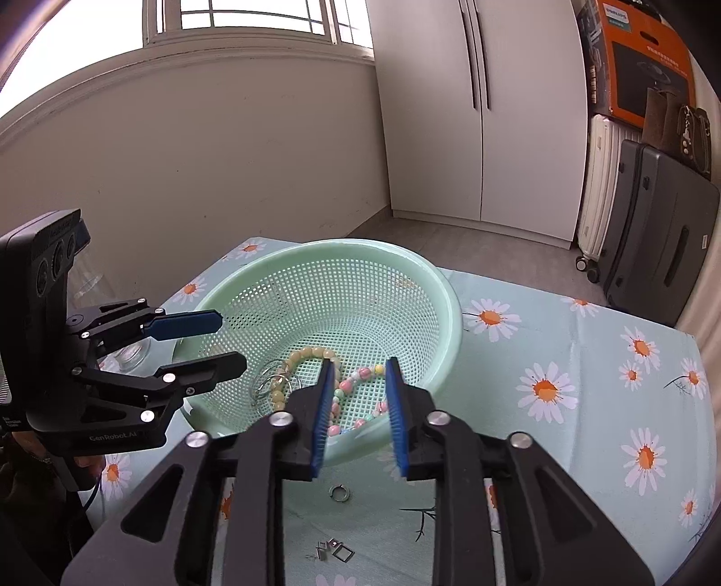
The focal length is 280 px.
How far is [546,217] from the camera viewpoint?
1.049 m

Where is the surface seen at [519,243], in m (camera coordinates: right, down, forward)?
(0.791, -0.277, 1.162)

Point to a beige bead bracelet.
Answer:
[307,354]

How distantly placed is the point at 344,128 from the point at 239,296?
3.503 feet

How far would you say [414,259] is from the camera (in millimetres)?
218

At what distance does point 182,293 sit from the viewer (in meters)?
0.389

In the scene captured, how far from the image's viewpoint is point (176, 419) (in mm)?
210

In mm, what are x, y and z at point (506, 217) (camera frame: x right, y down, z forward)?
(733, -405, 1175)

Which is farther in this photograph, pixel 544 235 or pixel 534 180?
pixel 544 235

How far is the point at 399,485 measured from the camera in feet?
0.512

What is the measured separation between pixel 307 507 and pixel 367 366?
127 millimetres

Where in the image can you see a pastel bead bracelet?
(347, 386)

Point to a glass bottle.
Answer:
(131, 352)

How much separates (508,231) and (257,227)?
1.148 m

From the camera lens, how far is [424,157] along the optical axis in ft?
3.986

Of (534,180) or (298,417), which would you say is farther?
(534,180)

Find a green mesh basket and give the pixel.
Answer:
[451,307]

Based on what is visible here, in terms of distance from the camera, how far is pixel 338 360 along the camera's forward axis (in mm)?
242

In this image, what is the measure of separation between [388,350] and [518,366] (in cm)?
12.1

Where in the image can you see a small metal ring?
(339, 492)

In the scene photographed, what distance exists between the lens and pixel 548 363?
20.6cm

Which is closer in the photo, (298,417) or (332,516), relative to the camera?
(298,417)
